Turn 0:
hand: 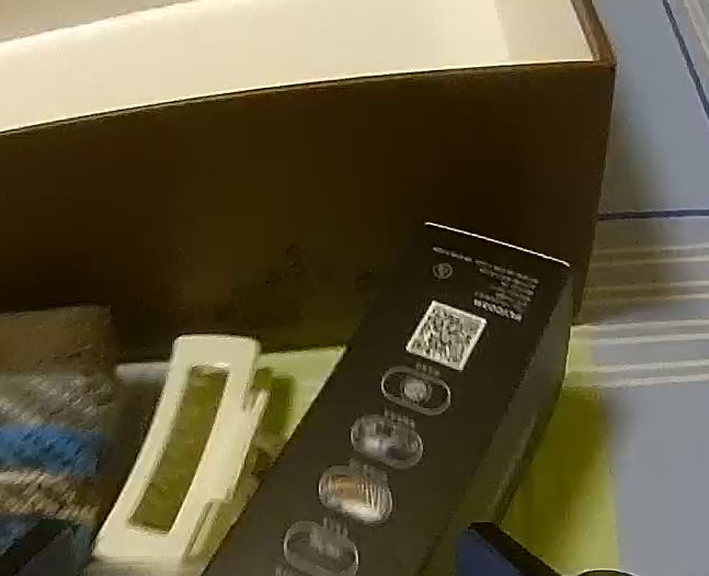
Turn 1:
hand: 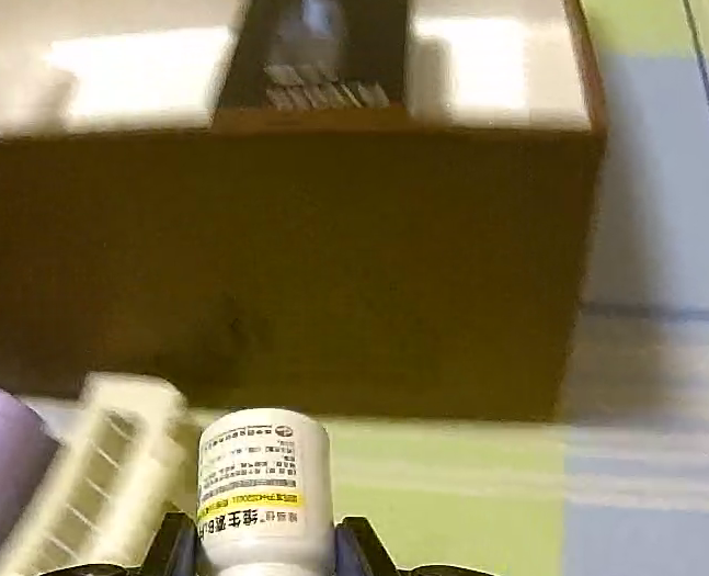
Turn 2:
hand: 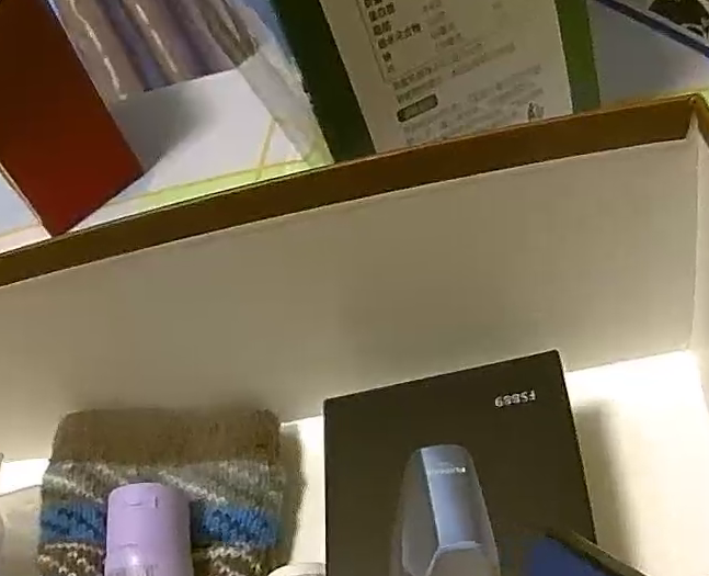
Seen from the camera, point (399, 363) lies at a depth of 29 centimetres.
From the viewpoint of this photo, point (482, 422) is 24 centimetres away.
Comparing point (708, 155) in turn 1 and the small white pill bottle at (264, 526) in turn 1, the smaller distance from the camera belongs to the small white pill bottle at (264, 526) in turn 1.
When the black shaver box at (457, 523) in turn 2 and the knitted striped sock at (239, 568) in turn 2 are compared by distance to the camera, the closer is the black shaver box.
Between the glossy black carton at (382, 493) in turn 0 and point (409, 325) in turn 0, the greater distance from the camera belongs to point (409, 325) in turn 0.
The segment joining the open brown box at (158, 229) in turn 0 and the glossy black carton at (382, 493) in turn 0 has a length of 11 centimetres.
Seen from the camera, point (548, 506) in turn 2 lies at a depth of 22 centimetres.
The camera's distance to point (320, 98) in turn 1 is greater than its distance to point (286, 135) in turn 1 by 12 centimetres.
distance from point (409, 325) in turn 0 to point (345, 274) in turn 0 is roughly 6 centimetres
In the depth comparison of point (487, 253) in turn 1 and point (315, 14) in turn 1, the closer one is point (487, 253) in turn 1.
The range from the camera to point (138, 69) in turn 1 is 41 centimetres.
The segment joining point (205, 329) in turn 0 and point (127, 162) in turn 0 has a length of 8 centimetres.
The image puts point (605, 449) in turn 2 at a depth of 27 centimetres.
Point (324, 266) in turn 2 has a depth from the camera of 25 centimetres.
